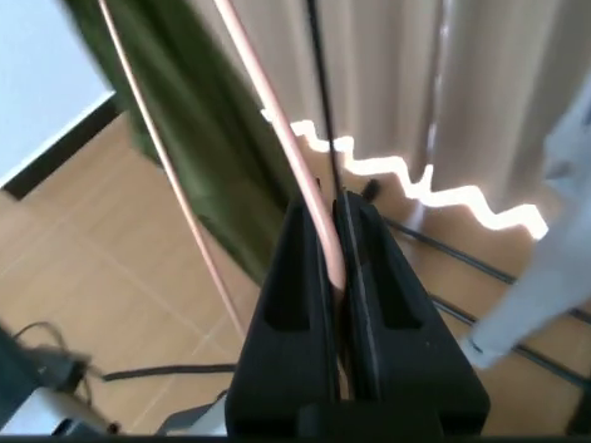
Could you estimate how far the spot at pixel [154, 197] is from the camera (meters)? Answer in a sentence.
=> Relative to the camera, the spot at pixel [154, 197] sits at a depth of 1.465 m.
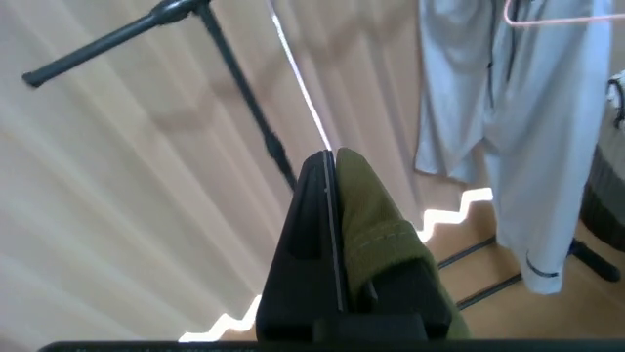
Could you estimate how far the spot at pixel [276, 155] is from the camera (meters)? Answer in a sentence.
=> Relative to the camera, the spot at pixel [276, 155] sits at a depth of 0.639 m.
